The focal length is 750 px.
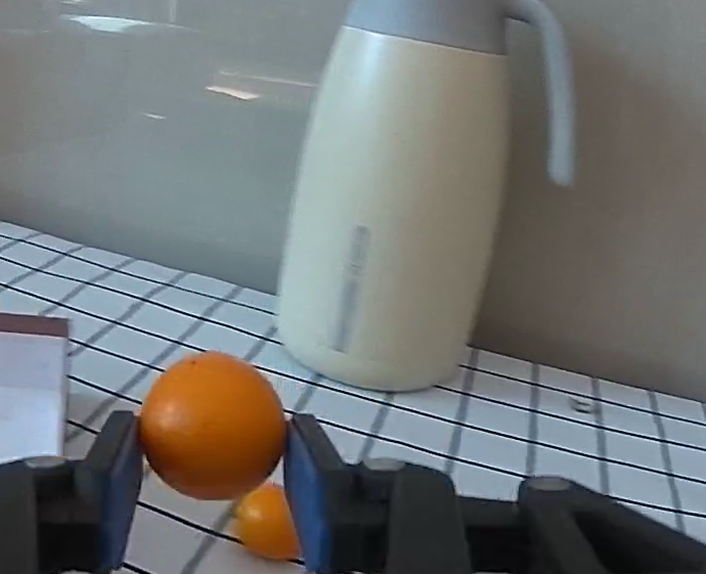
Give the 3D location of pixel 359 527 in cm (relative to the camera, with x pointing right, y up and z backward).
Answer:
(0.2, -3.2, -9.8)

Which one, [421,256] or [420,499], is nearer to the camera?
[420,499]

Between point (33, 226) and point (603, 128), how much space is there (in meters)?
0.507

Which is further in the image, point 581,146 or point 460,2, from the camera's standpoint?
point 581,146

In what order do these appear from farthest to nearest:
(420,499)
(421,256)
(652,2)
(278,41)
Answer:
(278,41)
(652,2)
(421,256)
(420,499)

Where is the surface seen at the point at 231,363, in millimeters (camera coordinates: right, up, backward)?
(-23, -15, -144)

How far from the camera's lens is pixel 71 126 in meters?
0.633

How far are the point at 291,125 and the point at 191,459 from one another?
1.592ft

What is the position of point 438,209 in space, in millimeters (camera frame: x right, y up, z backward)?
(51, 46, -451)

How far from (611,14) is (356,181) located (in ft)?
0.790

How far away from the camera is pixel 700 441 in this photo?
0.499 metres

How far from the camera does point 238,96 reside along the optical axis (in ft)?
1.945

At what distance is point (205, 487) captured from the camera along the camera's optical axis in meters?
0.133

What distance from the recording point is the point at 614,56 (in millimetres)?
520

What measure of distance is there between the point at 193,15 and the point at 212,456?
52.3cm

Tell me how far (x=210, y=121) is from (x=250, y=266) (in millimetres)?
125

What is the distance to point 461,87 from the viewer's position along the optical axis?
17.06 inches

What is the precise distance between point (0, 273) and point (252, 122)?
0.233 meters

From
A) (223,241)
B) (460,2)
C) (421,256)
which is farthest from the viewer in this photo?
(223,241)

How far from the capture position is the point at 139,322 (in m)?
0.516

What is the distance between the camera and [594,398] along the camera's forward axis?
0.536 meters

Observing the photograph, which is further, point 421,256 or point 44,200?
point 44,200

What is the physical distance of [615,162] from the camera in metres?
0.543
